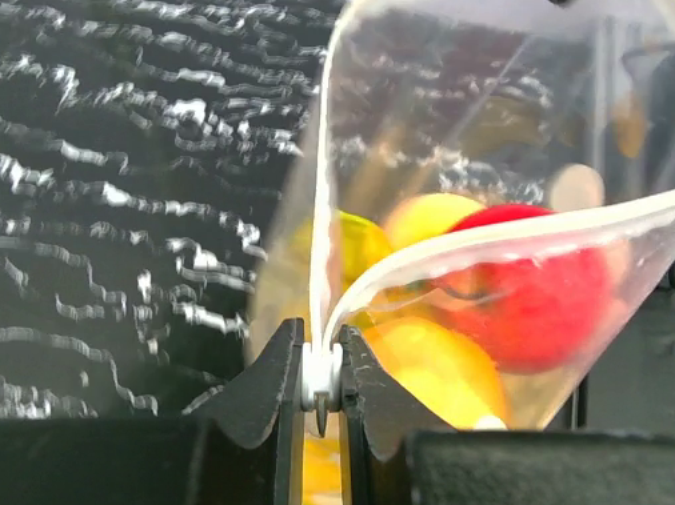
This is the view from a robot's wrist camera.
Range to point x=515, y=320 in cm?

21.4

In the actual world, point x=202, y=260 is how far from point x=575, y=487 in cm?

39.6

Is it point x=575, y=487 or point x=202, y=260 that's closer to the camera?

point x=575, y=487

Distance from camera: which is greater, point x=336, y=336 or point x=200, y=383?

point x=200, y=383

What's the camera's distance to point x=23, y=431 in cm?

3.3

